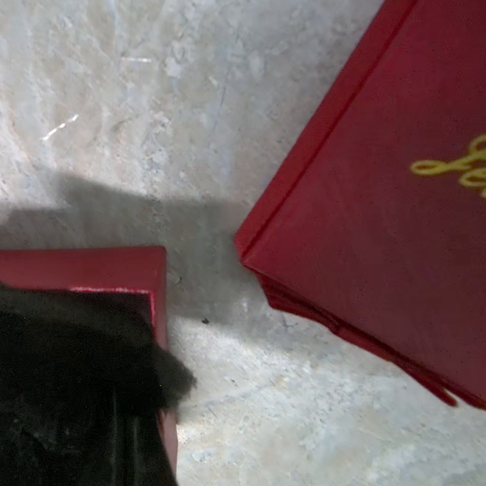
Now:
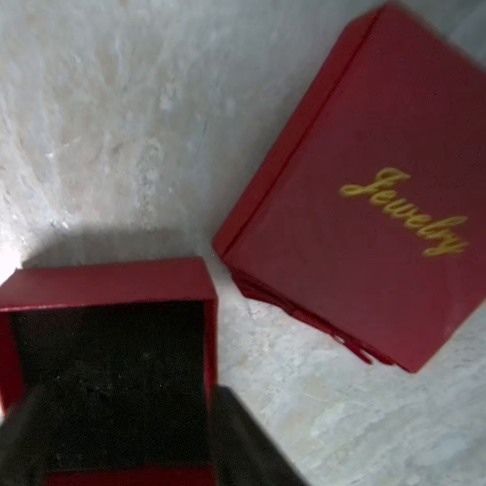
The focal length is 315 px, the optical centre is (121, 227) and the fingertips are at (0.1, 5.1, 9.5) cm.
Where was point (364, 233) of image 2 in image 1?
[449, 230]
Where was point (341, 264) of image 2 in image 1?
[413, 270]
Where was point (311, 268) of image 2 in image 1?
[367, 275]
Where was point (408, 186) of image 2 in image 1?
out of view
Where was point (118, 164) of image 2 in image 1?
[119, 145]
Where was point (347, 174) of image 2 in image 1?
[420, 147]
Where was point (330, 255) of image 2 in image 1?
[395, 258]
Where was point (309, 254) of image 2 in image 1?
[364, 256]
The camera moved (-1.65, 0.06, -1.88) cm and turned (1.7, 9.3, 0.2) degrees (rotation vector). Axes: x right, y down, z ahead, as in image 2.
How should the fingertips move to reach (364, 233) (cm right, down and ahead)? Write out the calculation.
Match in image 1: (449, 230)
Lens distortion: small
With the camera's turn undone = (449, 230) rotated by (-1.7, -9.3, -0.2) degrees = (357, 237)
Shift in x = 357 - 364 = -7 px, too small to triangulate
Estimated depth ≈ 10.4 cm
Right of the camera = (x - centre x) * depth / focal length = (364 - 121) * 10.4 / 315 = 8.0 cm
Down from the camera = (y - centre y) * depth / focal length = (233 - 227) * 10.4 / 315 = 0.2 cm
From the fingertips = (right, down, depth) - fingertips = (8.0, 0.2, 10.4) - (0.1, 5.1, 9.5) = (7.9, -4.9, 0.9) cm
If I closed now, would that point be between the fingertips? no
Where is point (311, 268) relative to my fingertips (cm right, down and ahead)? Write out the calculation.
Match in image 1: (367, 275)
Lens distortion: small
With the camera's turn undone = (367, 275) rotated by (-1.7, -9.3, -0.2) degrees = (294, 279)
Shift in x = 294 - 311 = -17 px
Pixels from centre = 294 - 121 = 173 px
Depth = (focal length * move right - pixels from centre * move ahead) / shift = (315 * (-1.65) - 173 * (-1.88)) / (-17) = (-519.75 - (-325.24)) / (-17) = -194.51 / (-17) = 11.4 cm
Right of the camera = (x - centre x) * depth / focal length = (311 - 121) * 11.4 / 315 = 6.9 cm
Down from the camera = (y - centre y) * depth / focal length = (268 - 227) * 11.4 / 315 = 1.5 cm
From the fingertips = (right, down, depth) - fingertips = (6.9, 1.5, 11.4) - (0.1, 5.1, 9.5) = (6.8, -3.6, 1.9) cm
If I closed now, would that point be between the fingertips? no
